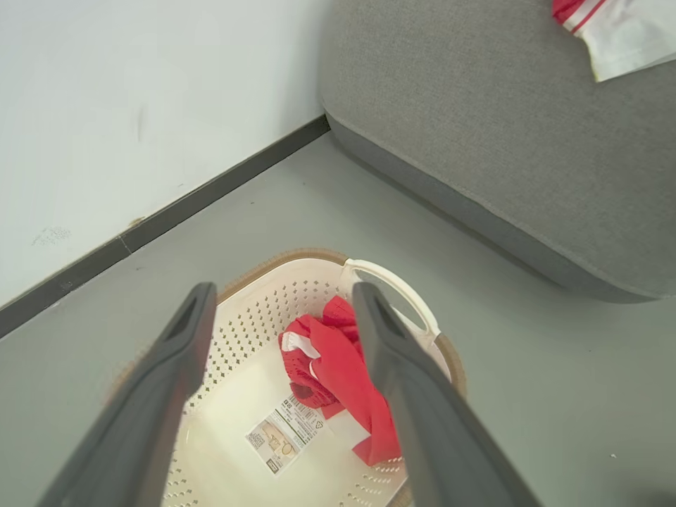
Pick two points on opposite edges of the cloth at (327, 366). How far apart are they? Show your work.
Physical size ≈ 16.4 cm
Edges: (309, 315), (362, 460)
Size in the image = √((362 - 309)² + (460 - 315)²) = 154 px
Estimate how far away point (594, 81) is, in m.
0.31
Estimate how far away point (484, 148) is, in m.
0.41
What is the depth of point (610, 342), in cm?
46.6
